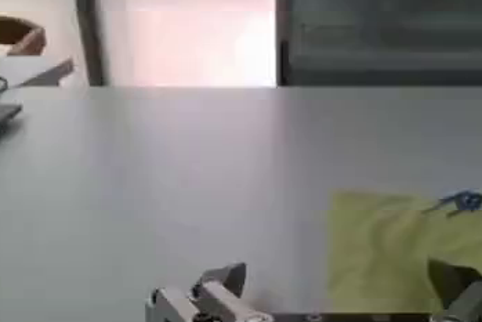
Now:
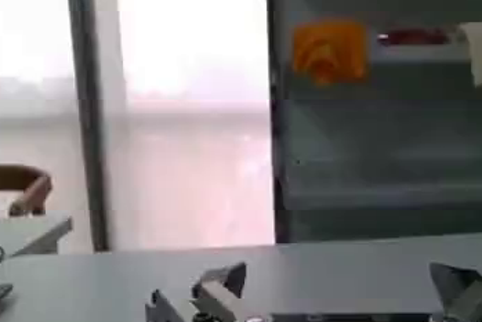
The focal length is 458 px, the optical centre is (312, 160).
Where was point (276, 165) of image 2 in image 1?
[281, 22]
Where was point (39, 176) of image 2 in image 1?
[31, 28]
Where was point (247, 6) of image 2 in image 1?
out of view
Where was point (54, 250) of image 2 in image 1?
[56, 84]
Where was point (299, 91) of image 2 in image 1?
out of view
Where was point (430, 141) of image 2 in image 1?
[442, 9]
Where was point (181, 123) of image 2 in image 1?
out of view
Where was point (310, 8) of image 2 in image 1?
out of view
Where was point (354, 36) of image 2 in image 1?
out of view
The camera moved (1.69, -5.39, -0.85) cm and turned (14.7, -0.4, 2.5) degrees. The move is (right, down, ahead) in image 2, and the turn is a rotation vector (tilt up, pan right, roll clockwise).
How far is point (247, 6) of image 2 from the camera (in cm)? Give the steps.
Match in image 1: out of view, so can't triangulate
Depth ≈ 165.2 cm
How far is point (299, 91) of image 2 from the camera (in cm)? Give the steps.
Match in image 1: out of view, so can't triangulate
Depth ≈ 150.1 cm
